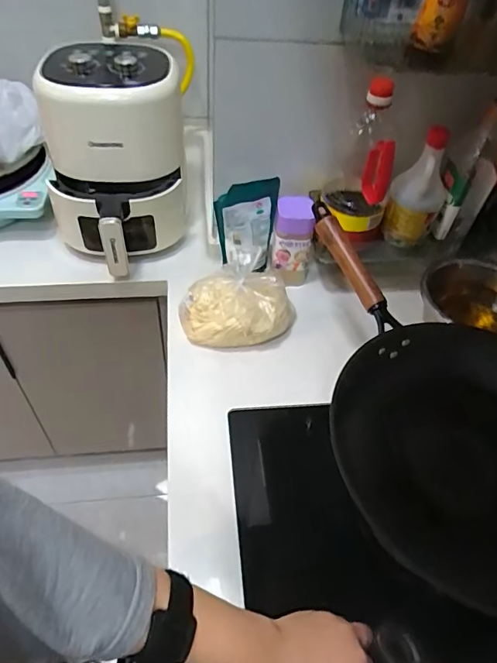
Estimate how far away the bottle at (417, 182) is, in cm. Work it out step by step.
Opposite edges: (448, 130), (384, 240)
Actual size: about 19.9 cm
Size in the image = sqrt((448 - 384)^2 + (240 - 130)^2) = 127 px
Focal length: about 460 px
Depth = focal length * actual size / size in the image = 460 * 19.9 / 127 = 72.1 cm
